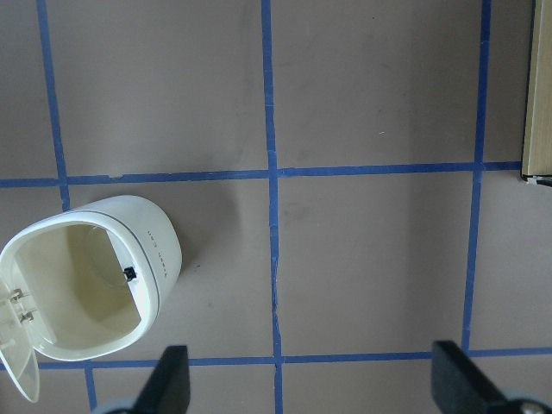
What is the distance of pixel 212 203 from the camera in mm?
469

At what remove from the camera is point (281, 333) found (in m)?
0.502

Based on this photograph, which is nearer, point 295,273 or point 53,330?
point 53,330

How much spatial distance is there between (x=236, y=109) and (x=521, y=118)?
32.2 centimetres

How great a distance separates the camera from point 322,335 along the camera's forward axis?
19.80 inches

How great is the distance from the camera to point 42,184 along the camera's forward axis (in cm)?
46.3

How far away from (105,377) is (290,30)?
1.584 feet

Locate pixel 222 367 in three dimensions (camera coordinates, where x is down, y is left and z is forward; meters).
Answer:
(0.210, 0.075, 0.512)

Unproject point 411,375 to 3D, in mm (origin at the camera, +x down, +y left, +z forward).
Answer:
(222, -169, 514)

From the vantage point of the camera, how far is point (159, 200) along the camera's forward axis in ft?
1.535

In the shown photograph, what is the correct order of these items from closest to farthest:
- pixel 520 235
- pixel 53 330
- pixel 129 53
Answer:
pixel 53 330 < pixel 129 53 < pixel 520 235

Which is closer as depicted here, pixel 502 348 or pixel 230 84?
pixel 230 84

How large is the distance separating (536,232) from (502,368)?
18.4cm

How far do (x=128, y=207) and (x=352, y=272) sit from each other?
10.53 inches

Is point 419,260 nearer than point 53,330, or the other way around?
point 53,330

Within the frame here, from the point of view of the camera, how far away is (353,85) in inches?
17.41

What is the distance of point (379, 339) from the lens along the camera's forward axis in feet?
1.654

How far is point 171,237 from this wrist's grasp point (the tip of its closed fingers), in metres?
0.312

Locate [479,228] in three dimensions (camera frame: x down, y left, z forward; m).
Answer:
(0.028, -0.237, 0.475)

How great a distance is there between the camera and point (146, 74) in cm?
43.9

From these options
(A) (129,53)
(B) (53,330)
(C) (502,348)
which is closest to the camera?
(B) (53,330)

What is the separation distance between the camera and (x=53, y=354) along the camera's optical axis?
0.360 meters

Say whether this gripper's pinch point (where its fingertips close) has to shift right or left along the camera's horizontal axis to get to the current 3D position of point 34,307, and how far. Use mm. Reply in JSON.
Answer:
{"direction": "left", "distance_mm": 234}

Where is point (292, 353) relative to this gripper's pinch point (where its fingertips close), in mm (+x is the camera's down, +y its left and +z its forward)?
(130, -4, 348)

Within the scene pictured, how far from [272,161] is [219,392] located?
308 millimetres

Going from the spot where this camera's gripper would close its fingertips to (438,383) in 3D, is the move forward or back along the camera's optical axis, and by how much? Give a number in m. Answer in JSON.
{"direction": "back", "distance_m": 0.020}

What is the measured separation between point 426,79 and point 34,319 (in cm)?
46.0
